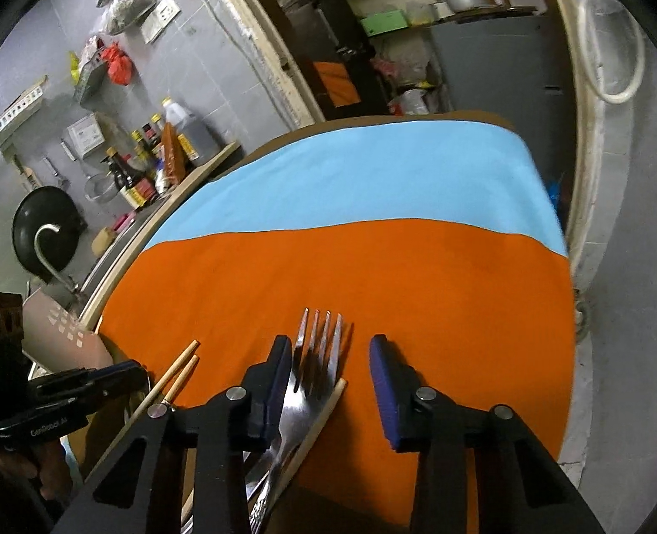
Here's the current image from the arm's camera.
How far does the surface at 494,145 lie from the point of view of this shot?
~18.3 centimeters

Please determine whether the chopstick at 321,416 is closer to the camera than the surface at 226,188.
Yes

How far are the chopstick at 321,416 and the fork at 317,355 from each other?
~3.2 centimeters

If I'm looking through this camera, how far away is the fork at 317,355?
~12.9 centimeters

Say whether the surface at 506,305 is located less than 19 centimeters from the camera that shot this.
Yes

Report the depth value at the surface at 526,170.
~16.0 centimeters

